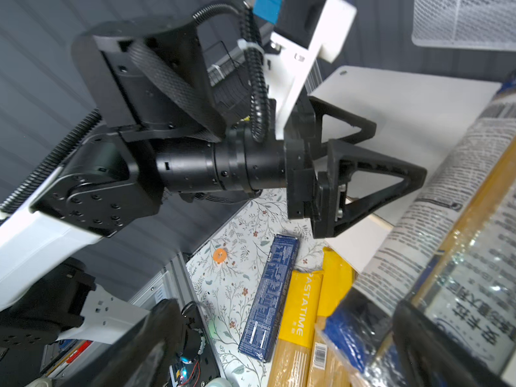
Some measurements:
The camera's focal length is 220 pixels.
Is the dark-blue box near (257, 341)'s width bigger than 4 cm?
yes
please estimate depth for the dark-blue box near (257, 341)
48.2 cm
